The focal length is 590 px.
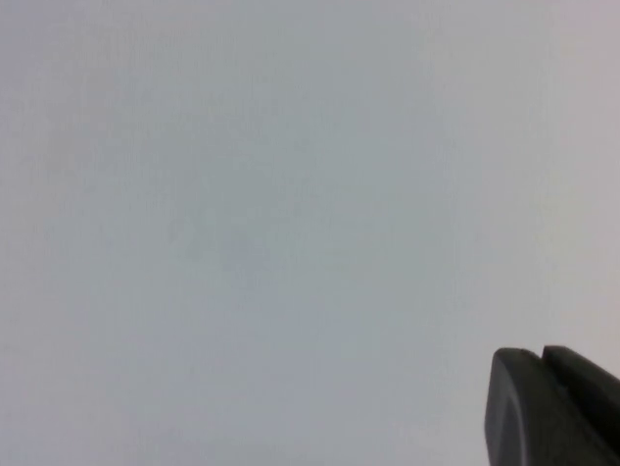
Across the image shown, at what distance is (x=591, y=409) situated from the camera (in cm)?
8.9

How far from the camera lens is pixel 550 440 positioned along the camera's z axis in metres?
0.078

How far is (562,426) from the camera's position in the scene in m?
0.081

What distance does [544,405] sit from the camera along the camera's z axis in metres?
0.087

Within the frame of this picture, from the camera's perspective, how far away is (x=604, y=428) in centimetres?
8.6

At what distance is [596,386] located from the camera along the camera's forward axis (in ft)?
0.305
